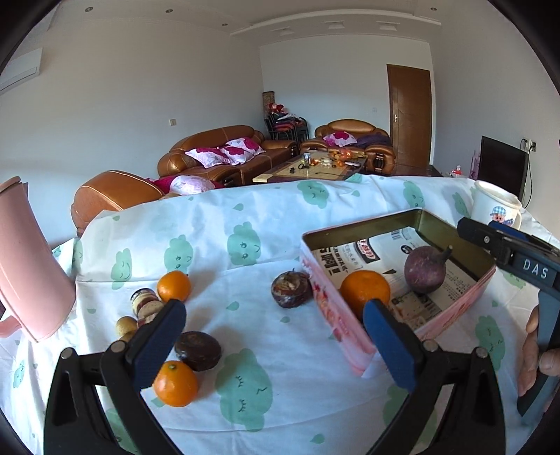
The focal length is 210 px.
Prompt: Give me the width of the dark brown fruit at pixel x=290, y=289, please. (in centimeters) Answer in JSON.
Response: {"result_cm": 4}

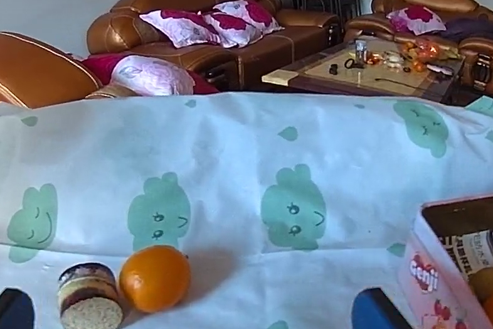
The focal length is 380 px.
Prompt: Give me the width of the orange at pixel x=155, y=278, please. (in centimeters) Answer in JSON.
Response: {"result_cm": 4}

